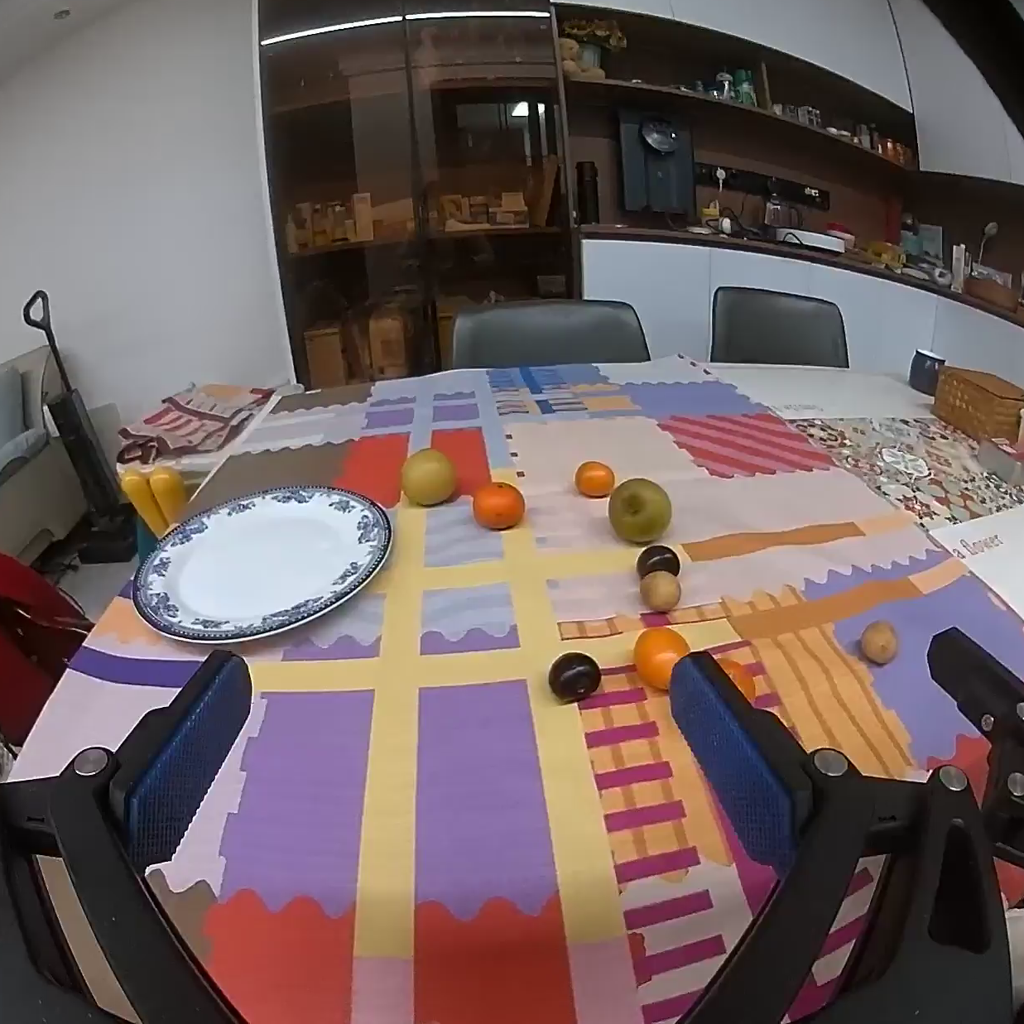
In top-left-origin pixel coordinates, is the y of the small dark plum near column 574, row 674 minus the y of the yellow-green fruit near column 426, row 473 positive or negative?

Positive.

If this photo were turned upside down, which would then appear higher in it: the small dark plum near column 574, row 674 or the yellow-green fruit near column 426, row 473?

The small dark plum.

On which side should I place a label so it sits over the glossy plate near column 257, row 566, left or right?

Left.

